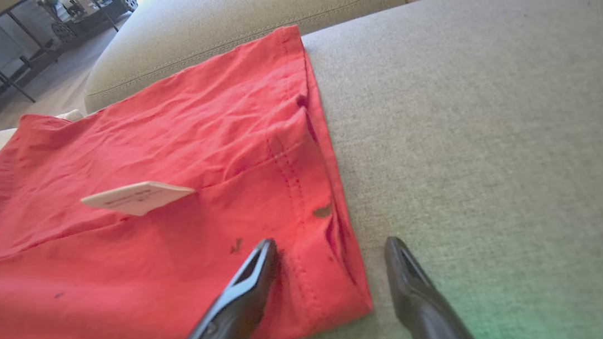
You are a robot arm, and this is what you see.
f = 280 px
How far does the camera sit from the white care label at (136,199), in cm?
12.7 centimeters, roughly.
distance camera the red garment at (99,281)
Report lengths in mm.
Close to 123 millimeters.
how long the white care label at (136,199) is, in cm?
My estimate is 4.4 centimeters.
